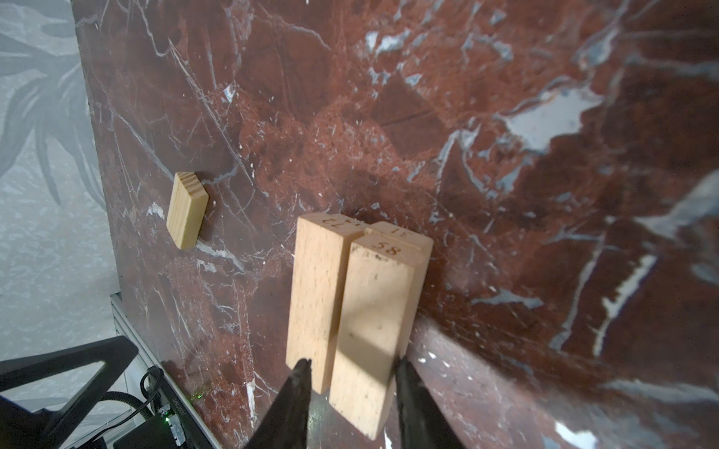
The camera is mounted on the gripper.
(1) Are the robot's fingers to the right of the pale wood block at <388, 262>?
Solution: No.
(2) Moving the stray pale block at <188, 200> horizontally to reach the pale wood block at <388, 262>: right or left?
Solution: Right.
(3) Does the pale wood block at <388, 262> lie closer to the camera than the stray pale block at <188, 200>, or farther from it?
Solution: Closer.
